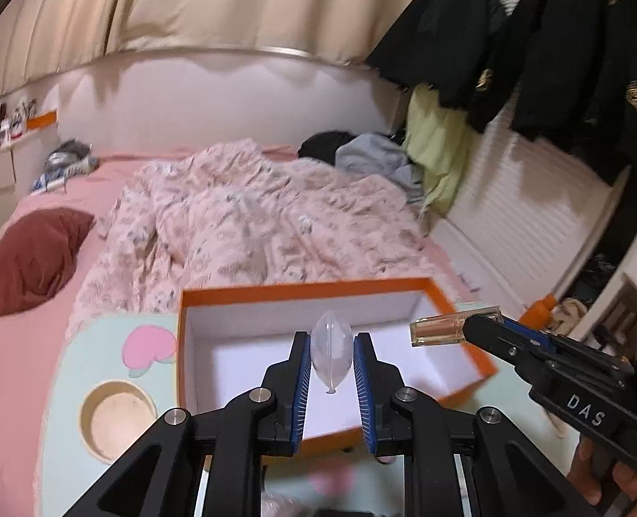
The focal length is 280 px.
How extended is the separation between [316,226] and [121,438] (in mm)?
667

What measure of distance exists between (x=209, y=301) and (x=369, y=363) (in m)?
0.157

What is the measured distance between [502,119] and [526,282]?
55.7 centimetres

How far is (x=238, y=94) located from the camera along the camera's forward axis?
1125 mm

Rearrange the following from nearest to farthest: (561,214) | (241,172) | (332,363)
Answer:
1. (332,363)
2. (561,214)
3. (241,172)

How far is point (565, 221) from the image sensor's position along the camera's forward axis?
0.544m

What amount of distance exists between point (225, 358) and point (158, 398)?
7.3 centimetres

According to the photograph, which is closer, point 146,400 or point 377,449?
point 377,449

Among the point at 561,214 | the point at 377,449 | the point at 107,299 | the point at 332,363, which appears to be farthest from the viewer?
the point at 561,214

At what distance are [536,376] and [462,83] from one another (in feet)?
2.784

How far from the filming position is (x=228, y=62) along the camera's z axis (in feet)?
3.314

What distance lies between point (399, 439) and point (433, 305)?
23.2 cm

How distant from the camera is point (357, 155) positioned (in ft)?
3.927

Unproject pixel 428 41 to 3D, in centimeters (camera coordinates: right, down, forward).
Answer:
(39.7, -82.0, 74.2)

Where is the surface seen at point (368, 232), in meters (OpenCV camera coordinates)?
(0.147, -0.077, 0.804)

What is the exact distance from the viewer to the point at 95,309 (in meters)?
0.405

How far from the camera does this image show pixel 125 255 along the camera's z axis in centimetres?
54.1

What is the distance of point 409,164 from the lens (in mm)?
1155

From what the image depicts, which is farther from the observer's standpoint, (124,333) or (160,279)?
(160,279)

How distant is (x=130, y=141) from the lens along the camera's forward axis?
1091mm

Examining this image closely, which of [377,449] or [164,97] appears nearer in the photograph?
[377,449]

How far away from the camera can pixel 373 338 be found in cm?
28.0

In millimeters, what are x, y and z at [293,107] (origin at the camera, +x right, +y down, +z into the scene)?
(-127, -748, 1235)
